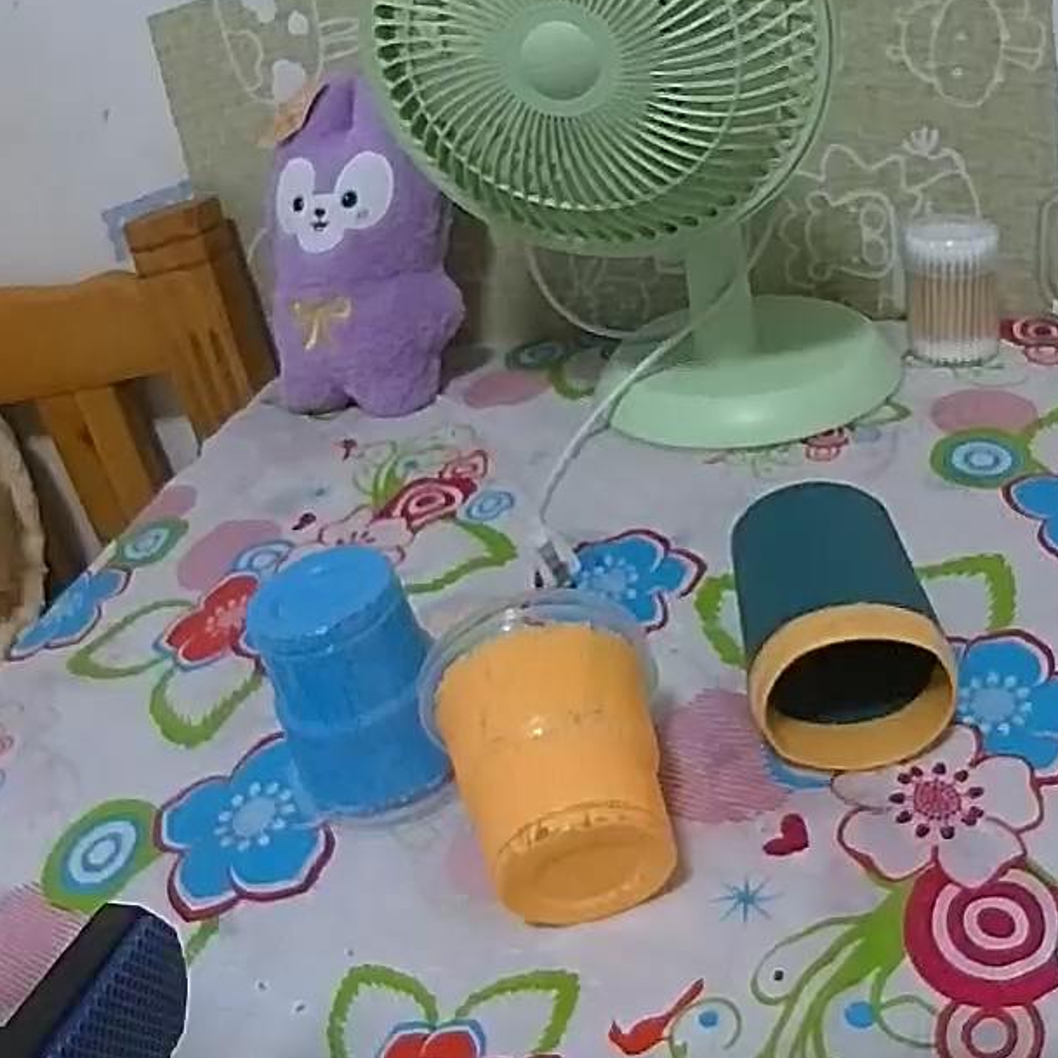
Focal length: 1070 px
**Is a small rightward camera yaw a good way to centre the dark teal cup at x=834, y=628?
[A] yes
[B] no**
[A]

**If the robot finishes with the dark teal cup at x=834, y=628 and moves on to the orange cup at x=565, y=773, is its sideways motion in the image to the left or right?
[A] left
[B] right**
[A]

**Counting pixel columns from the left edge, does the blue cup at x=343, y=685 sit in a lower-numbered column than the orange cup at x=565, y=773?
[A] yes
[B] no**
[A]

